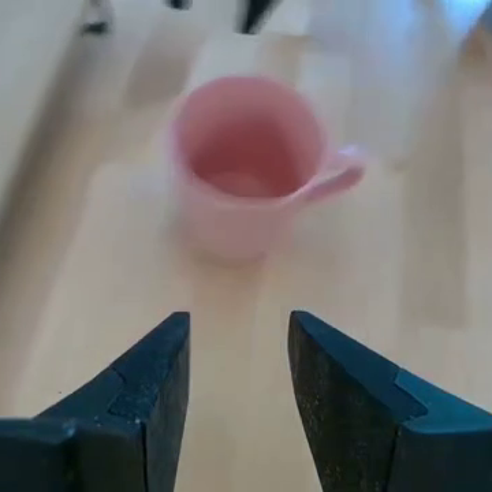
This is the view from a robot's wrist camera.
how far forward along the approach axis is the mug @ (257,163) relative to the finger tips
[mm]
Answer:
232 mm
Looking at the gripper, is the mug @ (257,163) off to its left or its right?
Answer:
right
